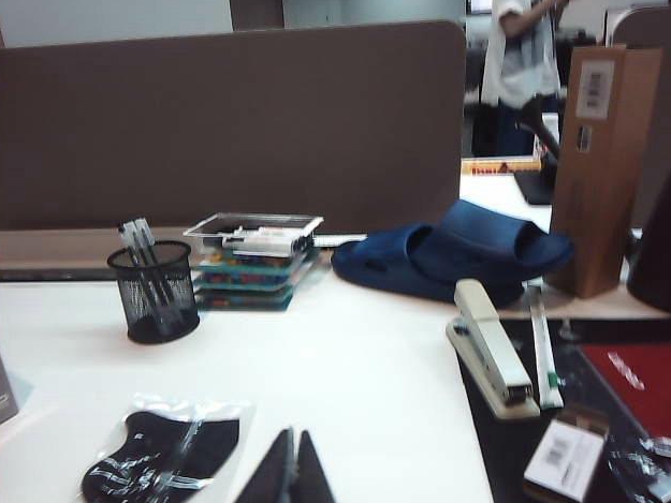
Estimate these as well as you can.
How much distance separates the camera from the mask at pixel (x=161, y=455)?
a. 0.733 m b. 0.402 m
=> b. 0.402 m
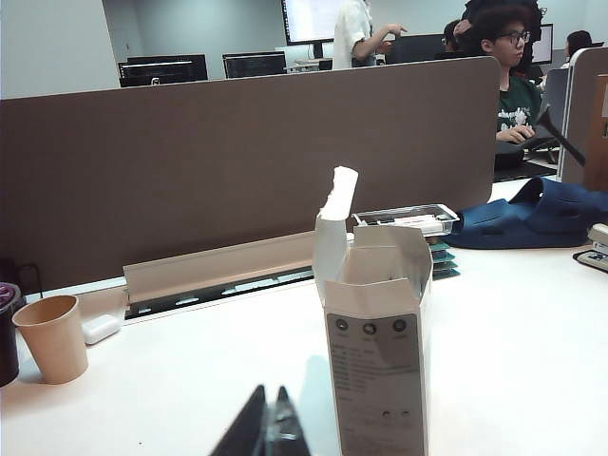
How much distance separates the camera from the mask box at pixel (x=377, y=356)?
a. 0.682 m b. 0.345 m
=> b. 0.345 m
